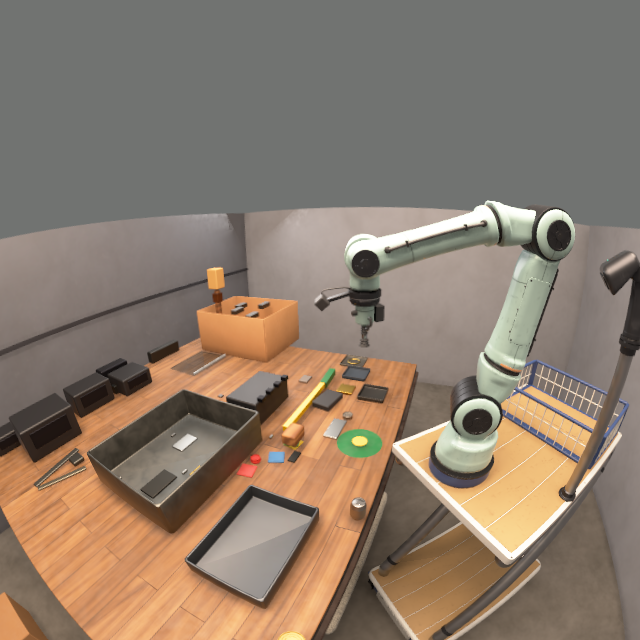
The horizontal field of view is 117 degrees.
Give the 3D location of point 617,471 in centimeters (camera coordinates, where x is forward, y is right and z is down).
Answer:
(113.4, 180.8, 92.1)

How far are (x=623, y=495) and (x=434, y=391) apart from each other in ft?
6.579

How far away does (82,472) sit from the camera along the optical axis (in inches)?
34.65

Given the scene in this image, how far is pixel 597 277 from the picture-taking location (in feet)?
5.929

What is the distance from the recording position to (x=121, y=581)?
20.27 inches

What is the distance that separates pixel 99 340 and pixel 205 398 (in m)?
1.247

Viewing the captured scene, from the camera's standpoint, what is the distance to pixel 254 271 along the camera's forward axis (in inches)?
135.54

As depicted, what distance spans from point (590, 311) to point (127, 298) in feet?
12.075

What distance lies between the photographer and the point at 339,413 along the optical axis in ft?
4.482

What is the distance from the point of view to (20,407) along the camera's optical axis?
1.254 metres

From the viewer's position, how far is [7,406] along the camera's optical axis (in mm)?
1166

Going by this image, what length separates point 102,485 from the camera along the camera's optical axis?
2.770ft

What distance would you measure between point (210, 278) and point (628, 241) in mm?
2803

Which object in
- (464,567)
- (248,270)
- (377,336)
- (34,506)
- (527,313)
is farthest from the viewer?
(248,270)

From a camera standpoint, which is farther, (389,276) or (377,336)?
(377,336)

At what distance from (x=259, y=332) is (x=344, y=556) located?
4.429ft

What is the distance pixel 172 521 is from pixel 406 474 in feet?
5.215

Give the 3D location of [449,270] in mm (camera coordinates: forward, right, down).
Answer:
(2642, 1164, -445)

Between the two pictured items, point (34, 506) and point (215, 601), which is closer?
point (215, 601)

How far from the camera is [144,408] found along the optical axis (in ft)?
4.459

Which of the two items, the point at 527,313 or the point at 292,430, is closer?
the point at 527,313

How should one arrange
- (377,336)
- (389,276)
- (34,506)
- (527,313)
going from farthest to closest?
1. (377,336)
2. (389,276)
3. (34,506)
4. (527,313)

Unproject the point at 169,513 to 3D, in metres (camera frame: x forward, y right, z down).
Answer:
(0.705, -0.428, 0.550)
